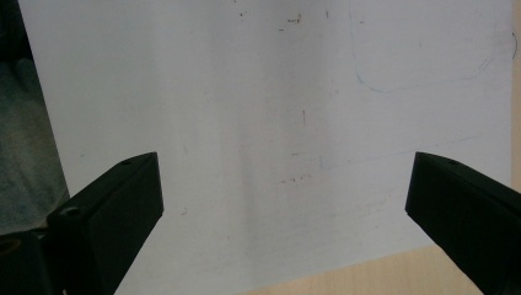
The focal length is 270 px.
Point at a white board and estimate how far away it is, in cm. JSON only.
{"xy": [277, 92], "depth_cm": 27.3}
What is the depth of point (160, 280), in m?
0.275
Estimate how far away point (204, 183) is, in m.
0.271
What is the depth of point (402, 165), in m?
0.309
